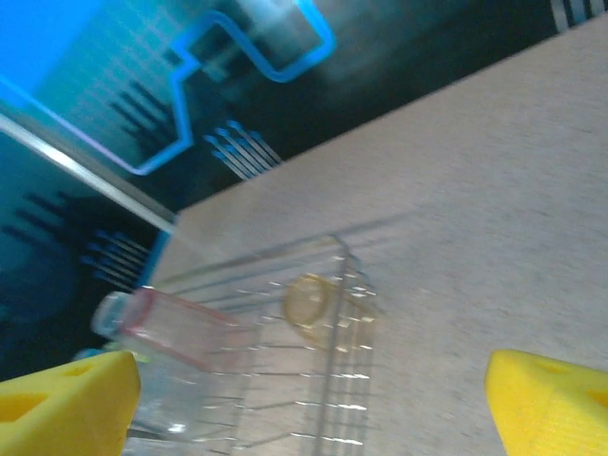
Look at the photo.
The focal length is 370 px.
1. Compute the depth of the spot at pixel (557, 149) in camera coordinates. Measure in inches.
15.5in
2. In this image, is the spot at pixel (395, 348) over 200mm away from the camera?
Yes
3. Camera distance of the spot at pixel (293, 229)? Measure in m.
0.625m
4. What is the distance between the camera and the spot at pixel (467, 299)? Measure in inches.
14.6in
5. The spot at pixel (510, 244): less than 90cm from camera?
Yes
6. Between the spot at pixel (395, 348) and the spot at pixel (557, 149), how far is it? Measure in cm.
27.4cm
